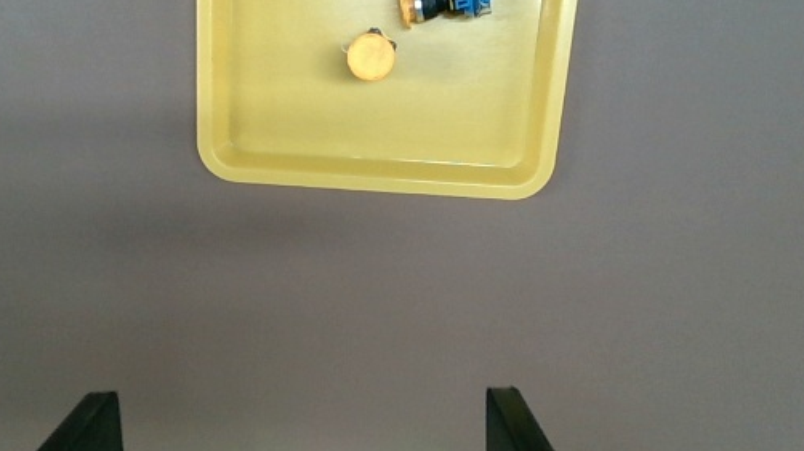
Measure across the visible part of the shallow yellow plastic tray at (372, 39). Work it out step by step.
True size ≈ 33.2 cm
Opposite edges: (197, 31), (569, 50)
Size in the image = sqrt((569 - 197)^2 + (50 - 31)^2) = 372 px
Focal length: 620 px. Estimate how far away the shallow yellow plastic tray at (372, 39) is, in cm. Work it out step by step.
Depth = focal length * true size / size in the image = 620 * 33.2 / 372 = 55.3 cm
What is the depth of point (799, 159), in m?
0.577
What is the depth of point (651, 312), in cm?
62.3
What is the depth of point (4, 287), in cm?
65.7
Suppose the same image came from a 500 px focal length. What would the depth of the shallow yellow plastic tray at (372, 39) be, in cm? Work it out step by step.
Depth = focal length * true size / size in the image = 500 * 33.2 / 372 = 44.6 cm
